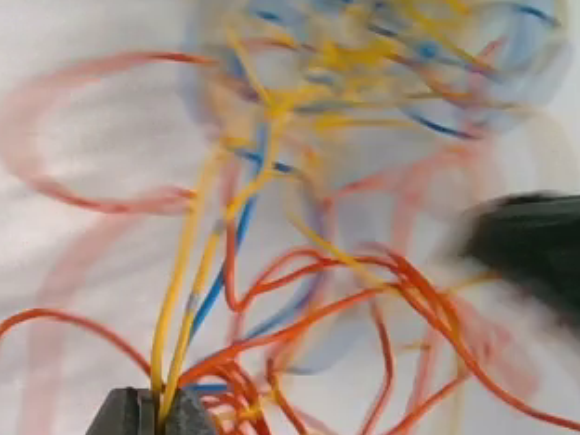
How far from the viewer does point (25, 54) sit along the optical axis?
0.206 meters

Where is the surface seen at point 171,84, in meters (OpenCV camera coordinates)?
(-0.035, -0.038, 0.233)

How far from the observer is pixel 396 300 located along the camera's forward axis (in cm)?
29.3

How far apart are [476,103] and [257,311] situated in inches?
4.66

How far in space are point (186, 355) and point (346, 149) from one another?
3.43 inches

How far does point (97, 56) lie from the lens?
0.218 m

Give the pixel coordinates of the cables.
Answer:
[302, 248]

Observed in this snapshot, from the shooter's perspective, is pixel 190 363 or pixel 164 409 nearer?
pixel 164 409

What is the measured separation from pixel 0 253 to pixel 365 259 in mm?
128

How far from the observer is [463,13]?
305 mm

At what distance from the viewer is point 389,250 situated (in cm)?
28.9

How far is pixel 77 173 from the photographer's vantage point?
0.707 ft

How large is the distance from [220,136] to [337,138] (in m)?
0.045

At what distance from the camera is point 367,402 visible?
0.939 ft

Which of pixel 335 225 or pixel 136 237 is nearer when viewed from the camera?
pixel 136 237

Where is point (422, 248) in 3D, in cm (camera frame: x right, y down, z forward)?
(4.5, 1.2, 29.9)

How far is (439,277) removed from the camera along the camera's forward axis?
1.001 feet

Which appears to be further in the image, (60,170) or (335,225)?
(335,225)
